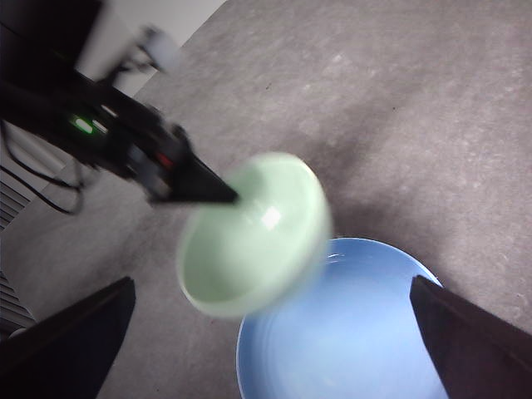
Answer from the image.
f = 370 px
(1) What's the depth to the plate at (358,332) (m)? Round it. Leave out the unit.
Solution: 0.35
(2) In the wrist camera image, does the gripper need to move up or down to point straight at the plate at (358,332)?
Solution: down
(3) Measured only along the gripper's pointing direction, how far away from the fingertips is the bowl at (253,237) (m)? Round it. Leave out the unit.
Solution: 0.21
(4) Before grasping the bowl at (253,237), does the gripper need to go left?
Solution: yes
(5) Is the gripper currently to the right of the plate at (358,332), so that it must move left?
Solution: no
